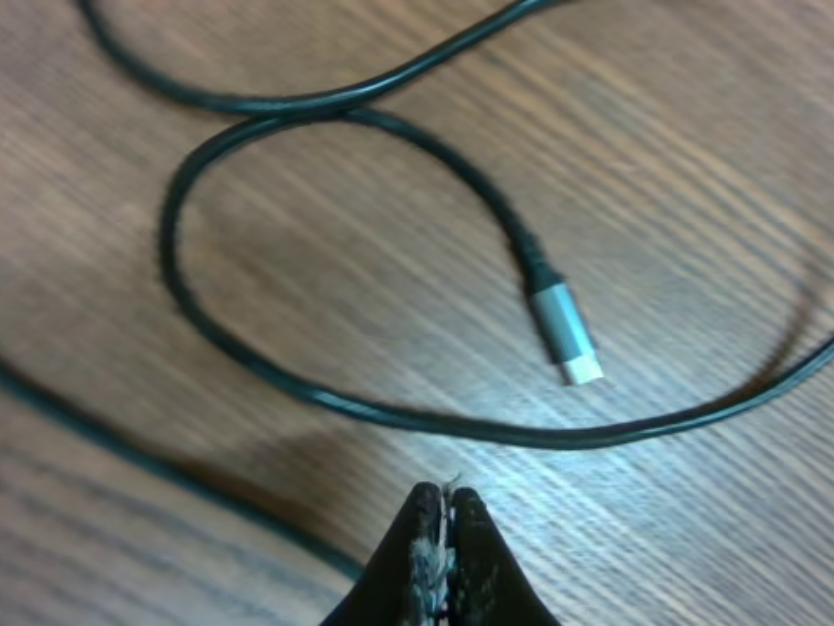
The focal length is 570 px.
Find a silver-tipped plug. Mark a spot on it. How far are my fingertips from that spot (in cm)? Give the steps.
Where the fingertips would meet: at (446, 514), depth ≈ 9.5 cm
Silver-tipped plug: at (560, 320), depth ≈ 15.4 cm
Forward = object depth − fingertip depth = 15.4 − 9.5 = 5.9 cm
Right of the fingertips ≈ 3.1 cm
Down from the fingertips ≈ -3.2 cm
Total distance = √(forward² + right² + down²) = √(5.9² + 3.1² + (-3.2)²) = 7.4 cm
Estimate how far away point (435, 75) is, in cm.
16.5
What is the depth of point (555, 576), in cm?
14.6
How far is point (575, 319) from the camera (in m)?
0.15
